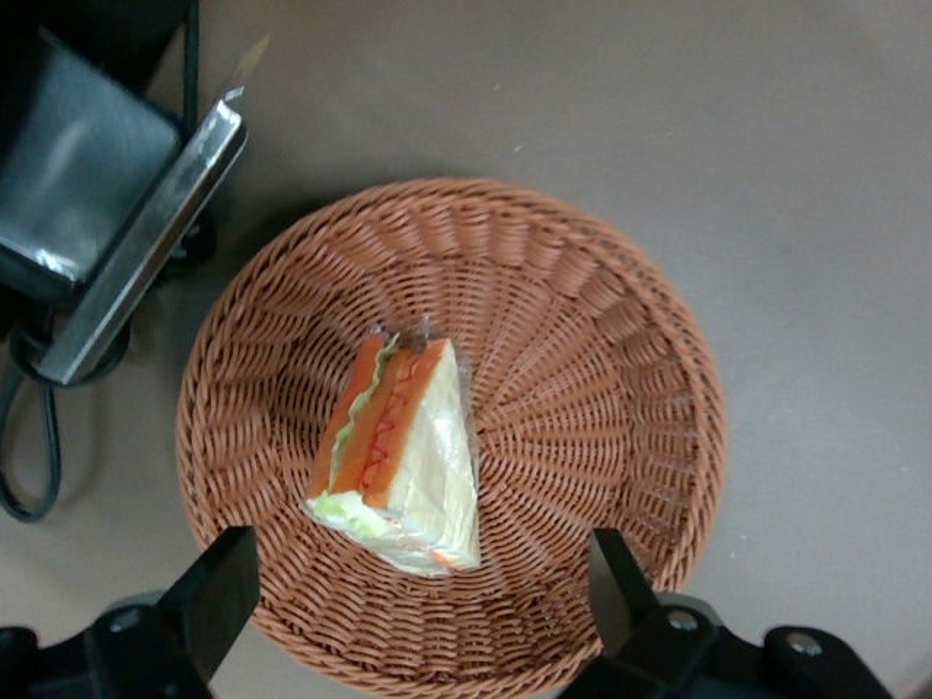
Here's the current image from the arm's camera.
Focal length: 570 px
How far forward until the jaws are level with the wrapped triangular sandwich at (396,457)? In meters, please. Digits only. 0.072
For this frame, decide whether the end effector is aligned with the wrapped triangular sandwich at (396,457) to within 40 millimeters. yes
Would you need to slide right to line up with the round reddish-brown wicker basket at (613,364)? yes
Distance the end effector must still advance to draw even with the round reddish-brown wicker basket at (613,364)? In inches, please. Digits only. 6.9
